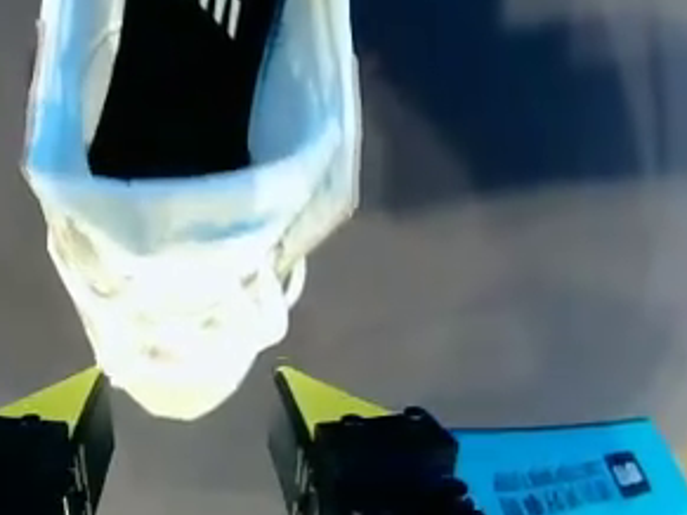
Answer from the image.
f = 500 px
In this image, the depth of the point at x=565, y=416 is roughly 42.9 centimeters.
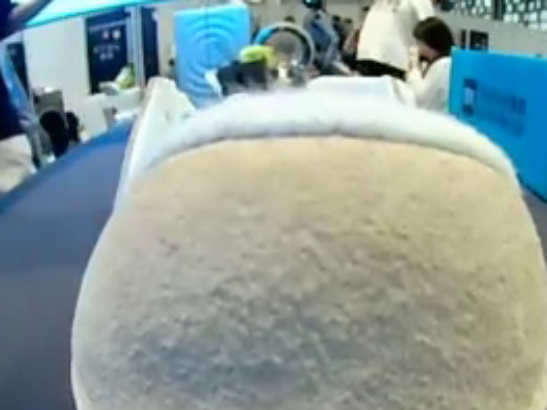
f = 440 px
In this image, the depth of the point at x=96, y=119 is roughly 429.9 centimeters.
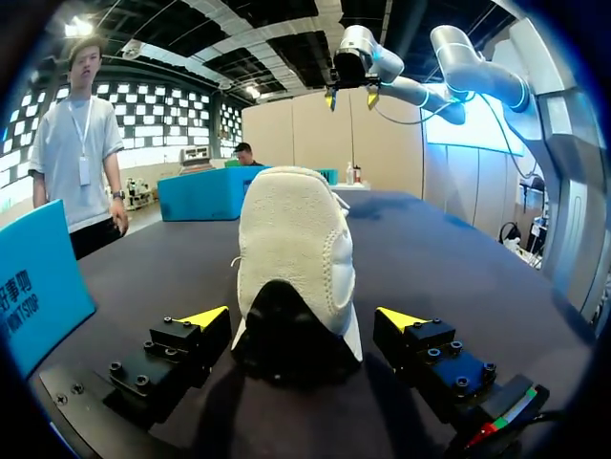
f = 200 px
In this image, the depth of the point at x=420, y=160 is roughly 182.5 centimeters.
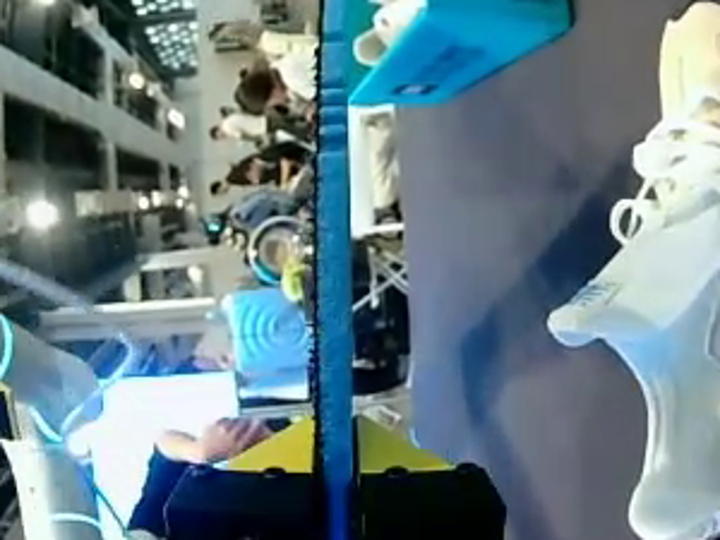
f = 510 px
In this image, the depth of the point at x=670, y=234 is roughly 18.3 centimeters.
